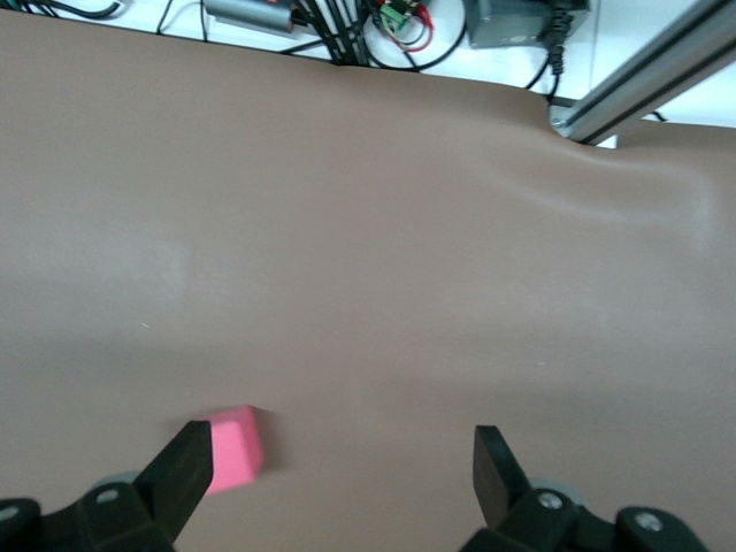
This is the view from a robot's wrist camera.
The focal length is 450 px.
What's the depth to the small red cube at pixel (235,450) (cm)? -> About 41.3cm.
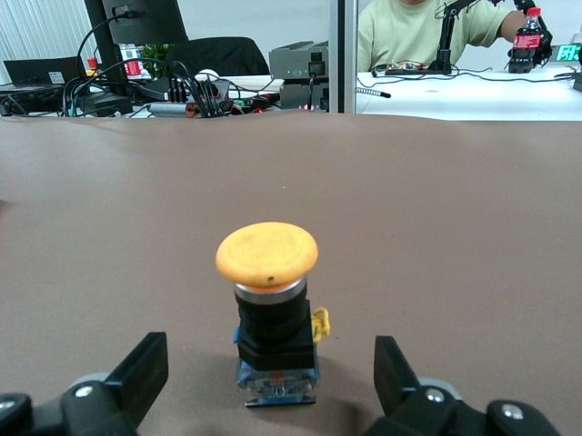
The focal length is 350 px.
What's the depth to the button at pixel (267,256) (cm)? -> About 12.7cm.
